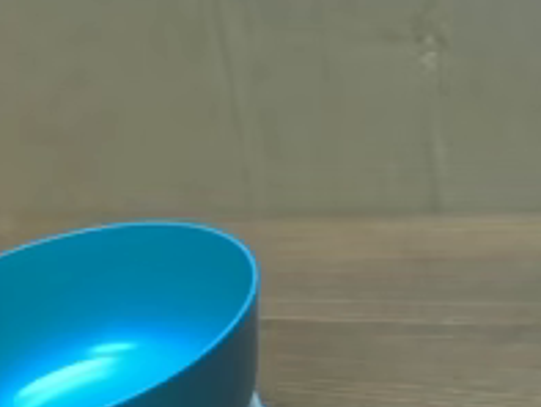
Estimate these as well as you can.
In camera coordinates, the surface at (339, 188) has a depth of 66.6 cm.
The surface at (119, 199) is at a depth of 74.8 cm.
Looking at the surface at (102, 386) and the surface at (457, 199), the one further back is the surface at (457, 199).
